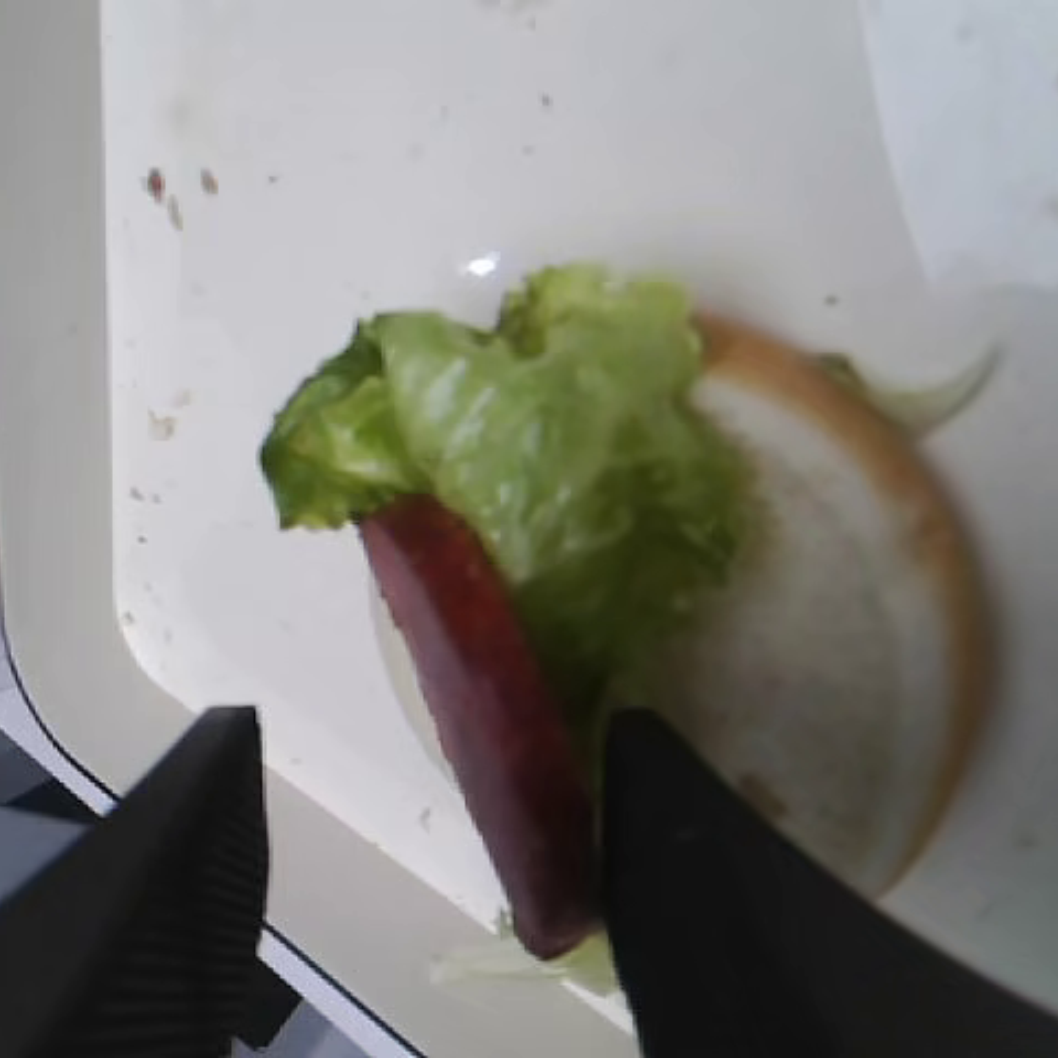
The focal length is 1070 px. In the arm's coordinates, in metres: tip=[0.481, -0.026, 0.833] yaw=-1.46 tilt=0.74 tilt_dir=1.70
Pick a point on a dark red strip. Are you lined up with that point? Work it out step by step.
Dark red strip: pixel (488, 704)
Going straight down, the gripper lands at: (452, 780)
Gap right in the image ≈ 0.004 m
Gap up in the image ≈ 0.011 m
Image right, in the arm's axes = (cos(yaw), sin(yaw)) = (cos(-1.46), sin(-1.46)) = (0.111, -0.994)
Image up, in the arm's axes = (-sin(yaw), cos(yaw)) = (0.994, 0.111)
Move = gap right * image right + gap up * image up = 0.004 * (0.111, -0.994) + 0.011 * (0.994, 0.111) = (0.011, -0.003) m
Goal = tip + move = (0.481, -0.026) + (0.011, -0.003) = (0.492, -0.029) m
Distance to move = sqrt(0.011^2 + (-0.003)^2) = 0.011 m
Lined up (within 0.02 m)? 0.011 < 0.02, so yes
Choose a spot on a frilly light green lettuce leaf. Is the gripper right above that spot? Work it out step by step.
Frilly light green lettuce leaf: pixel (532, 428)
Going straight down, the gripper lands at: (452, 780)
Gap right in the image ≈ 0.000 m
Gap up in the image ≈ 0.038 m
Image right, in the arm's axes = (cos(yaw), sin(yaw)) = (cos(-1.46), sin(-1.46)) = (0.111, -0.994)
Image up, in the arm's axes = (-sin(yaw), cos(yaw)) = (0.994, 0.111)
Move = gap right * image right + gap up * image up = 0.000 * (0.111, -0.994) + 0.038 * (0.994, 0.111) = (0.038, 0.004) m
Goal = tip + move = (0.481, -0.026) + (0.038, 0.004) = (0.519, -0.022) m
Distance to move = sqrt(0.038^2 + 0.004^2) = 0.038 m
Lined up (within 0.02 m)? 0.038 >= 0.02, so no
